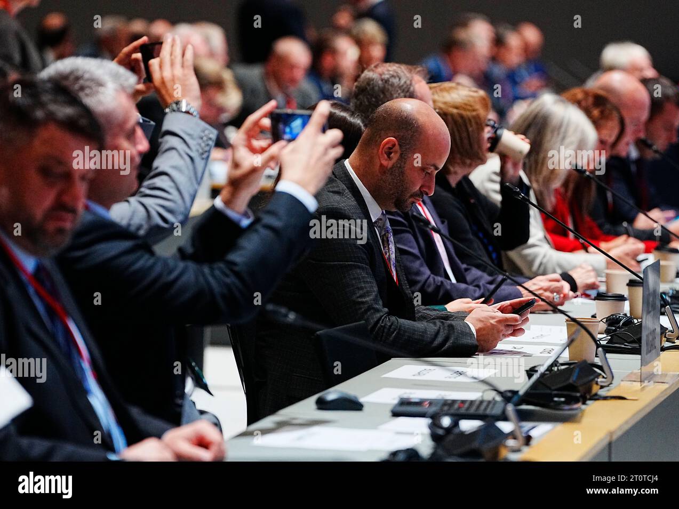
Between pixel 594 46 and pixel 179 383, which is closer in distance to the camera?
pixel 179 383

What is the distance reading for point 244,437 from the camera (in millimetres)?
1720

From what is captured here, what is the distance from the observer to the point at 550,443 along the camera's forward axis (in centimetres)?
171

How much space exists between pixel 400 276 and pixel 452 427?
101 cm

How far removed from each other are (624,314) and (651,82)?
300 centimetres

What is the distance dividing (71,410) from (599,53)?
33.1 ft

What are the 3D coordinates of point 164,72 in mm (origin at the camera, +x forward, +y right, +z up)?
(2306, -413, 428)

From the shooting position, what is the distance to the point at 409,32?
36.5ft

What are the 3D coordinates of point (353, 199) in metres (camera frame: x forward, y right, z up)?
(2.53, 0.04, 0.14)

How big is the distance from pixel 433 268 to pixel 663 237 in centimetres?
165

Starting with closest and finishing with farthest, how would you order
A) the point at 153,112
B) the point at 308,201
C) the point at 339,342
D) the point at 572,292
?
the point at 308,201 < the point at 339,342 < the point at 572,292 < the point at 153,112

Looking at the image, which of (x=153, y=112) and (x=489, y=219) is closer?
(x=489, y=219)

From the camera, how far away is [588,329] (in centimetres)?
215

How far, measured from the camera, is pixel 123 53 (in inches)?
95.7

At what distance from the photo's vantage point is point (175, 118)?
225 centimetres

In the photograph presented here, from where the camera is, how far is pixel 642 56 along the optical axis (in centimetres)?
621

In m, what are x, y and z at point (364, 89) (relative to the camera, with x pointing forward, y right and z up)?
(3.17, 0.08, 0.53)

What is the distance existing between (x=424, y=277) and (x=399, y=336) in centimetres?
62

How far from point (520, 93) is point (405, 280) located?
767 cm

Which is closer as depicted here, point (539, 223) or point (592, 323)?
point (592, 323)

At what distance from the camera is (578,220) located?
422cm

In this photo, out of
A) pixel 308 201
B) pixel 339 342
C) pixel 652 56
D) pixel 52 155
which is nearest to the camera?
pixel 52 155

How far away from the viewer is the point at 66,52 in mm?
9129
